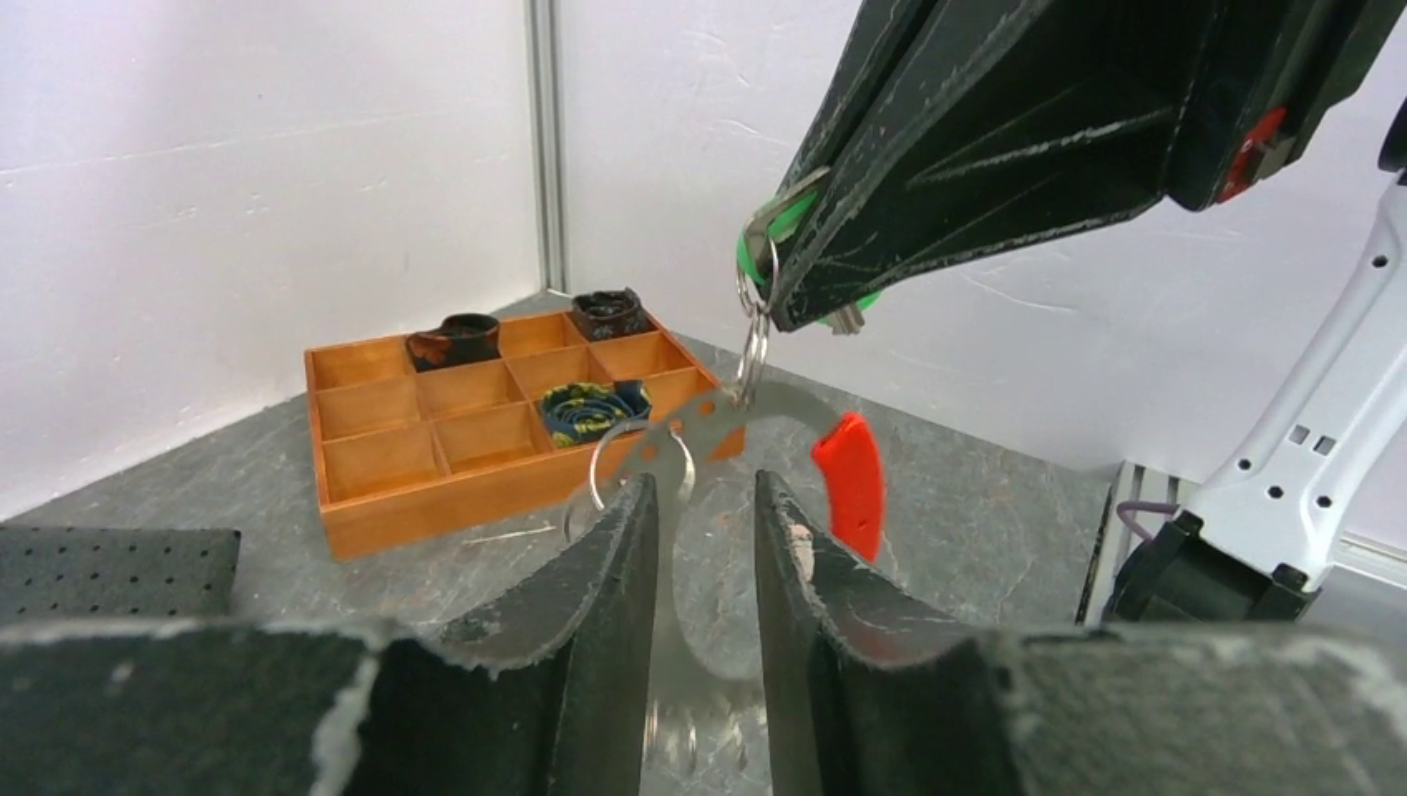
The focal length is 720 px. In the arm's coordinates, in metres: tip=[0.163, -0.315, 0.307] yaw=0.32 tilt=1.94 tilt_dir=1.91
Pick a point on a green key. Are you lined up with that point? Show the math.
Green key: pixel (759, 239)
Where the gripper would land, going straight down: below the image
Error right in the image ≈ 0.009 m
Error up in the image ≈ 0.019 m
Image right, in the arm's axes = (cos(yaw), sin(yaw)) = (cos(0.32), sin(0.32)) = (0.949, 0.315)
Image up, in the arm's axes = (-sin(yaw), cos(yaw)) = (-0.315, 0.949)
Move = error right × image right + error up × image up = 0.009 × (0.949, 0.315) + 0.019 × (-0.315, 0.949) = (0.003, 0.021) m
New position = tip + move = (0.163, -0.315) + (0.003, 0.021) = (0.166, -0.294) m
Length of the move = √(0.003² + 0.021²) = 0.021 m
Lined up (within 0.02 m)? 0.021 ≥ 0.02, so no
